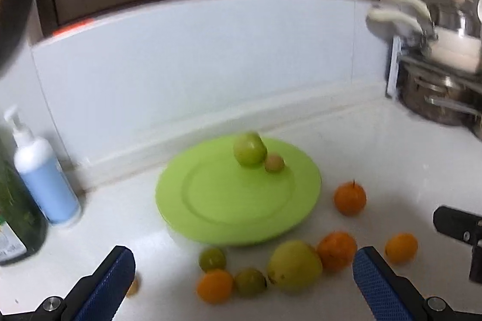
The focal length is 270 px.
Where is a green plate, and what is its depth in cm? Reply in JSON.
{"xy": [212, 200], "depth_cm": 34.4}
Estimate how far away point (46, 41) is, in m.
0.256
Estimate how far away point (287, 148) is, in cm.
40.6
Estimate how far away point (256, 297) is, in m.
0.237
